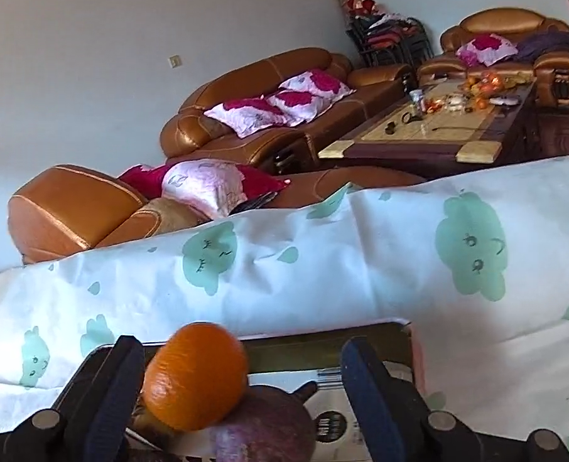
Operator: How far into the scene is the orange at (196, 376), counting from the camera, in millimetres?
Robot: About 140 mm.
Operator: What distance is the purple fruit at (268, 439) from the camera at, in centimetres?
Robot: About 13.8 cm.
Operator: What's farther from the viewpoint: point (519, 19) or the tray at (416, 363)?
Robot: Point (519, 19).
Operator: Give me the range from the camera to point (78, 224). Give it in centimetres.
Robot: About 108.0 cm.
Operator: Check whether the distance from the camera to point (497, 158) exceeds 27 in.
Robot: Yep.
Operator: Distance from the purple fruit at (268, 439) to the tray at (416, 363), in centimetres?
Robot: About 6.7 cm.
